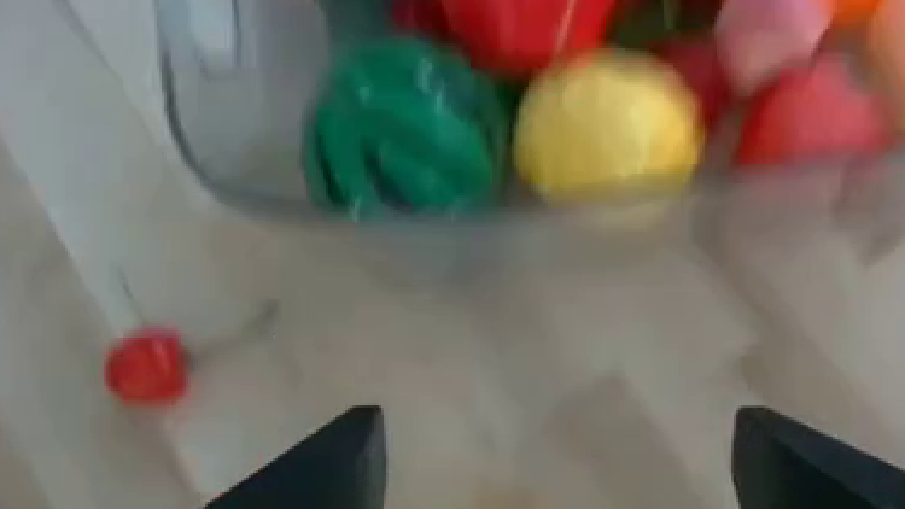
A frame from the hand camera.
What depth would a depth sensor at the camera report for the red cherry located at (148, 358) (inches)? -> approximately 9.6 in
What's the red cherry located at (148, 358)'s width (inches)? -> approximately 1.0 in
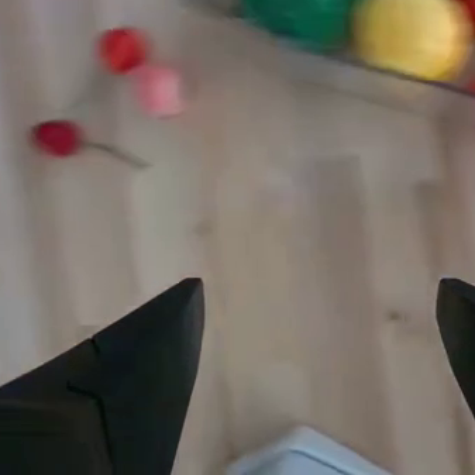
What depth would a depth sensor at the camera report for the yellow fruit located at (412, 23) (inches)? -> approximately 8.0 in
What's the small red ball located at (120, 45)'s width (inches)? -> approximately 1.0 in
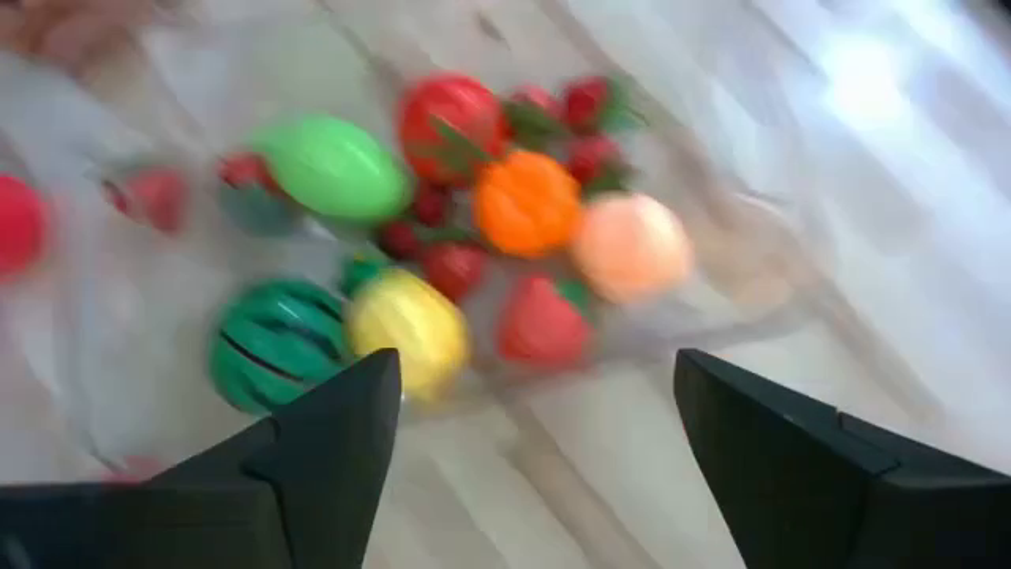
What depth would a depth sensor at the camera report for the tiny pumpkin located at (528, 211) (inches)? -> approximately 9.7 in
What's the green fruit located at (335, 168)'s width (inches)? -> approximately 2.5 in
